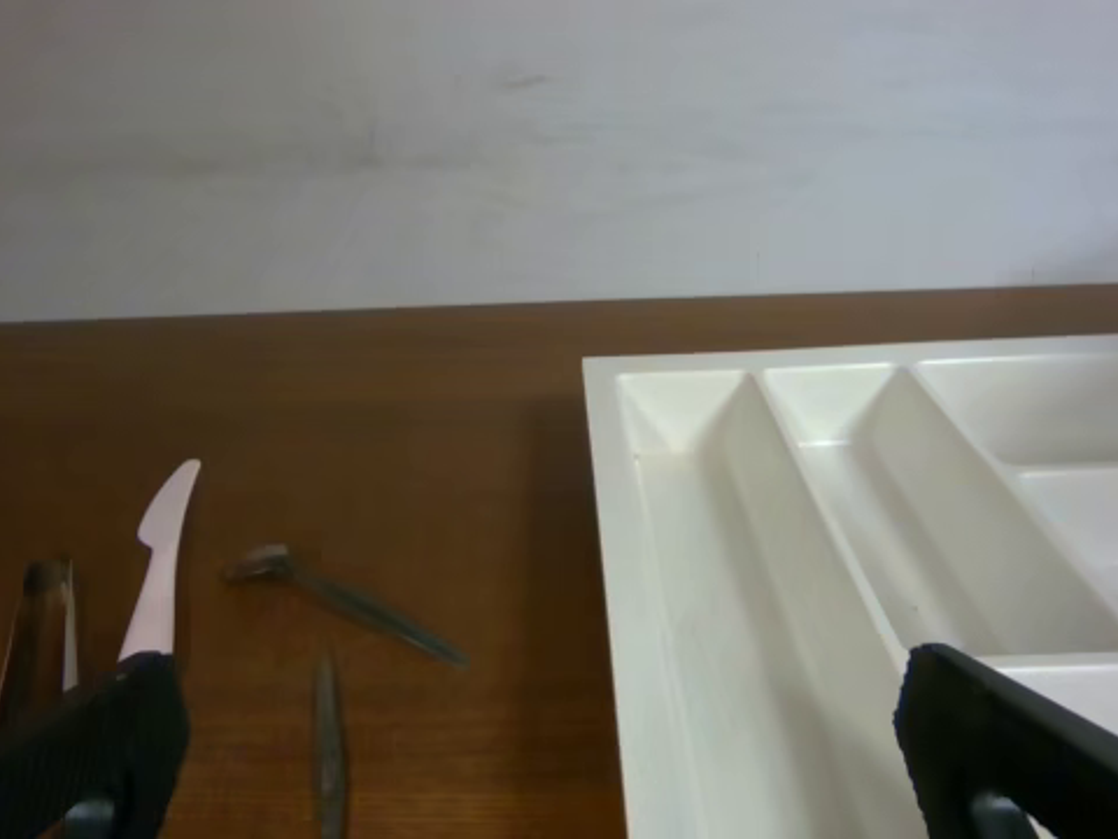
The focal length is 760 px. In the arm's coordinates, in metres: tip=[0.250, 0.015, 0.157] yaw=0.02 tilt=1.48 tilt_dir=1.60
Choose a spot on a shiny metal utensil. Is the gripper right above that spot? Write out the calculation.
Shiny metal utensil: at (269, 562)
Spot straight below the gripper: below the image
Error right in the image ≈ -0.140 m
Error up in the image ≈ 0.209 m
Image right, in the arm's axes = (cos(yaw), sin(yaw)) = (cos(0.02), sin(0.02)) = (1.000, 0.020)
Image up, in the arm's axes = (-sin(yaw), cos(yaw)) = (-0.020, 1.000)
Move = error right × image right + error up × image up = -0.140 × (1.000, 0.020) + 0.209 × (-0.020, 1.000) = (-0.144, 0.206) m
Goal = tip + move = (0.250, 0.015) + (-0.144, 0.206) = (0.106, 0.221) m
Distance to move = √((-0.144)² + 0.206²) = 0.251 m
Lined up (within 0.02 m)? 0.251 ≥ 0.02, so no
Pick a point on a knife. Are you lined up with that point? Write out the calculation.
Knife: at (150, 632)
Spot straight below the gripper: below the image
Error right in the image ≈ -0.180 m
Error up in the image ≈ 0.167 m
Image right, in the arm's axes = (cos(yaw), sin(yaw)) = (cos(0.02), sin(0.02)) = (1.000, 0.020)
Image up, in the arm's axes = (-sin(yaw), cos(yaw)) = (-0.020, 1.000)
Move = error right × image right + error up × image up = -0.180 × (1.000, 0.020) + 0.167 × (-0.020, 1.000) = (-0.183, 0.163) m
Goal = tip + move = (0.250, 0.015) + (-0.183, 0.163) = (0.067, 0.178) m
Distance to move = √((-0.183)² + 0.163²) = 0.245 m
Lined up (within 0.02 m)? 0.245 ≥ 0.02, so no
